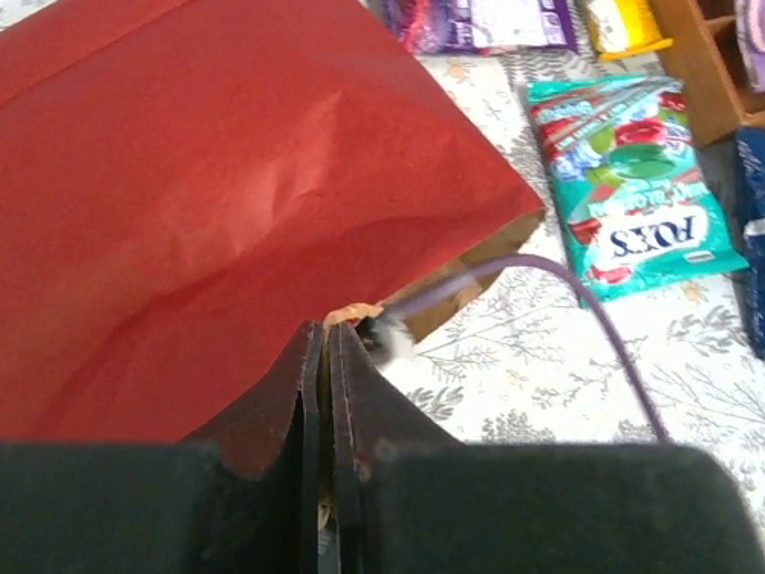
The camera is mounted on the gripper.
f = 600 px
- Across the image, toward the paper bag at 101,213, which way does the green packet need to go? Left or right?
- Left
- How does the paper bag at 101,213 compare with the green packet in distance from the camera? Answer closer or farther.
- Closer
- Is the green packet too wide for fingers limited to a 20 cm opening? (Y/N)
- N
